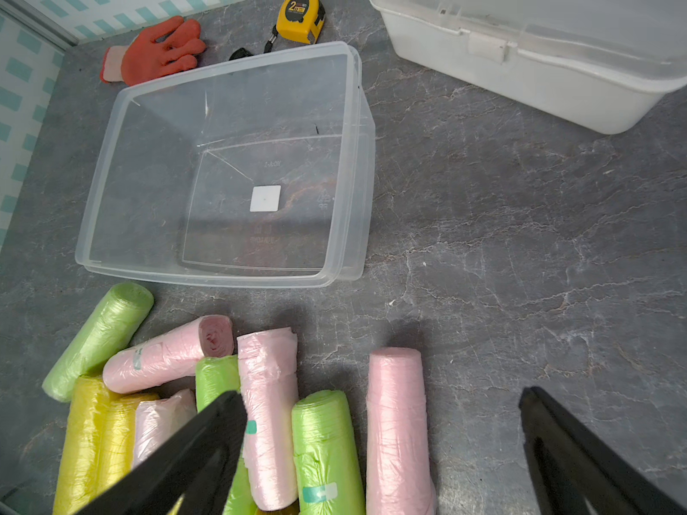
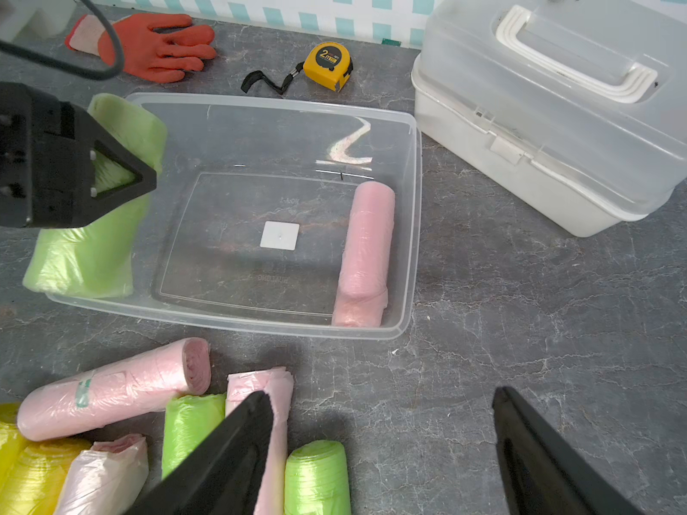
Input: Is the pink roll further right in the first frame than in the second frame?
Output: No
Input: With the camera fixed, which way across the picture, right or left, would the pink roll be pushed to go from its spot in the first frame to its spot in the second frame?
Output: Right
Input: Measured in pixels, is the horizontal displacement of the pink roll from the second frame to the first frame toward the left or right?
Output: Left
